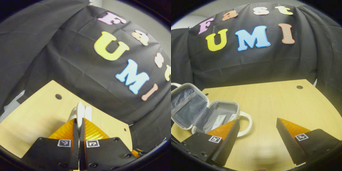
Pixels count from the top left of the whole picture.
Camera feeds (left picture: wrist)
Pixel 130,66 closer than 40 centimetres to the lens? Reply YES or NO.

NO

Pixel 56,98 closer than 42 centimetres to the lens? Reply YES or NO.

NO

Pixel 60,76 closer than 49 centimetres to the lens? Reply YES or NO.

NO

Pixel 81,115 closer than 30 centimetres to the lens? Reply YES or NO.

YES

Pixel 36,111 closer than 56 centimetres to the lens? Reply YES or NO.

YES

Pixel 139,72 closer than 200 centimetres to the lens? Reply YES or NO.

YES

